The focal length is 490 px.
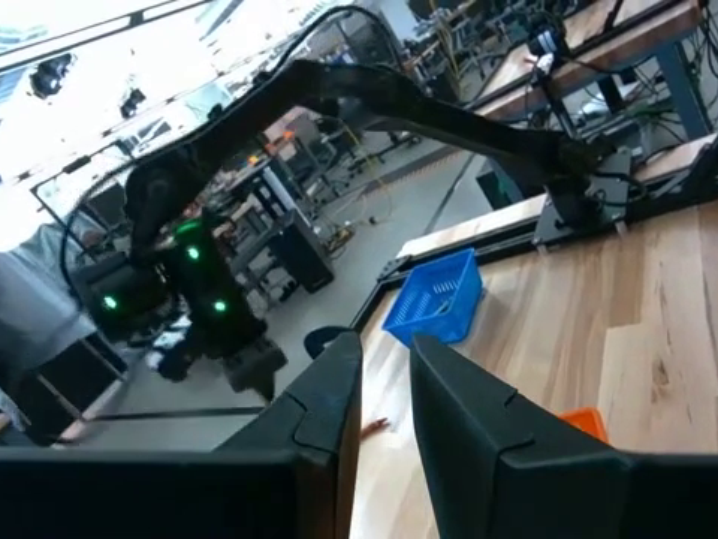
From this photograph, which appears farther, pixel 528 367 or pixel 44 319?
pixel 44 319

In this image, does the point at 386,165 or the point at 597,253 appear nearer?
the point at 597,253

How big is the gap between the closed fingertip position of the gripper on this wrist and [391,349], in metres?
0.635

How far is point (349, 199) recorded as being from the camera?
5.227m

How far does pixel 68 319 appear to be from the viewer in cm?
423.7

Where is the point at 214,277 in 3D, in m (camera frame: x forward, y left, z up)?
(0.454, 0.136, -0.008)

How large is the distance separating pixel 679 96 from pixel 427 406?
1747mm

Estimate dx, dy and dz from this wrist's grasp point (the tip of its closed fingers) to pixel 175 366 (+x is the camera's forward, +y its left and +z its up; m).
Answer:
(0.342, 0.180, -0.071)

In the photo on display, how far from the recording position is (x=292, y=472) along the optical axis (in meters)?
0.034

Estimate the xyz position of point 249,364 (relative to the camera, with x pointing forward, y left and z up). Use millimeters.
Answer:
(422, 97, -83)

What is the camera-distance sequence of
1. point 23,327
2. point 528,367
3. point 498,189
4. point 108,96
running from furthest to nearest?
point 108,96, point 23,327, point 498,189, point 528,367

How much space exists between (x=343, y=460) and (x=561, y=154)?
643mm

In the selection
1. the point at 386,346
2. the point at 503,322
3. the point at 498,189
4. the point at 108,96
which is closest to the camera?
the point at 503,322

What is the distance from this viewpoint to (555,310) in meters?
0.588

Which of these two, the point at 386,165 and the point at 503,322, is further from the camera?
the point at 386,165

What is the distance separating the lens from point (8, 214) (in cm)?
423.5

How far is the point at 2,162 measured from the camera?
4248mm

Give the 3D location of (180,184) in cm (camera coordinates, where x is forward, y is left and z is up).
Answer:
(43.7, 16.3, 7.7)

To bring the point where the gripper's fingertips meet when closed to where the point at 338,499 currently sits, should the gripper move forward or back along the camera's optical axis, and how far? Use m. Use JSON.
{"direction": "back", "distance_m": 0.052}

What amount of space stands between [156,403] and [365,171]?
3.247 meters

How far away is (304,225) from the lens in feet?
13.015

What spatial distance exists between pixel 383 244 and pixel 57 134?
10.907ft

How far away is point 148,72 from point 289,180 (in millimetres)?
1849

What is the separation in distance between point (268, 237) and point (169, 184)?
3531 mm

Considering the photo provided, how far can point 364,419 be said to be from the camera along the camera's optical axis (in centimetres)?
62.7

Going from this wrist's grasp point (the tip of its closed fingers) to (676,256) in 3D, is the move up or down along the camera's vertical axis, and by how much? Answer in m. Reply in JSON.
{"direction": "up", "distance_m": 0.034}

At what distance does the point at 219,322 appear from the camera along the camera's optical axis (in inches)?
17.98
